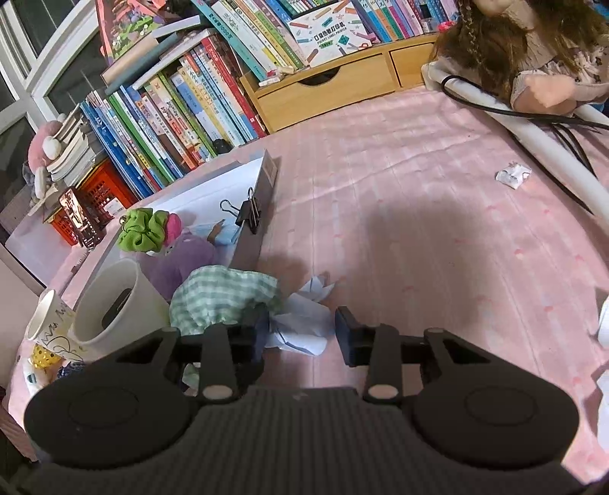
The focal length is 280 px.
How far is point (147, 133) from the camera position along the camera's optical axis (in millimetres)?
521

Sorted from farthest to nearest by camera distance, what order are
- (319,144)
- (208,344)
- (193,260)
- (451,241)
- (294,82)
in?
(294,82)
(319,144)
(193,260)
(451,241)
(208,344)

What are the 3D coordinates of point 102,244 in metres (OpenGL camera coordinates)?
(-0.469, -0.002, -0.550)

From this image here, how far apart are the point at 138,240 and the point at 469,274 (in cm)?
33.4

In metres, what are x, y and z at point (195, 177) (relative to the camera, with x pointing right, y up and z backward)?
(-0.211, 0.132, -0.528)

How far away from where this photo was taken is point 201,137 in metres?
0.546

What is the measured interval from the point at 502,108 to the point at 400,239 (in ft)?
0.560

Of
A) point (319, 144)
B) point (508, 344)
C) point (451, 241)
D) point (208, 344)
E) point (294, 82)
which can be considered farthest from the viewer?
point (294, 82)

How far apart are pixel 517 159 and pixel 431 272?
0.150m

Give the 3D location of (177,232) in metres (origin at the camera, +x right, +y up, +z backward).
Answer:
(-0.158, 0.015, -0.338)

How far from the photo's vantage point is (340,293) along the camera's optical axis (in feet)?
0.646

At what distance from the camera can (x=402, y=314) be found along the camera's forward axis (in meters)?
0.164

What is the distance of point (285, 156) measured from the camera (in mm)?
395

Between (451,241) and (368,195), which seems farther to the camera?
(368,195)

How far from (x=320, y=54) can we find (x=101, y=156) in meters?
0.509

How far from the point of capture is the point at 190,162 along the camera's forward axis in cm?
57.7

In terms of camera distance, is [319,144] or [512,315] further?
[319,144]

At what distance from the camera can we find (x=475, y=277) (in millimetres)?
156

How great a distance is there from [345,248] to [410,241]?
5.2 cm

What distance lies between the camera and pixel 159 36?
1.245 feet

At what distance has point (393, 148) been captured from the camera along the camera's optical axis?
11.53 inches

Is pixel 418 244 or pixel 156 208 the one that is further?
pixel 156 208

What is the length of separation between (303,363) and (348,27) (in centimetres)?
47.5
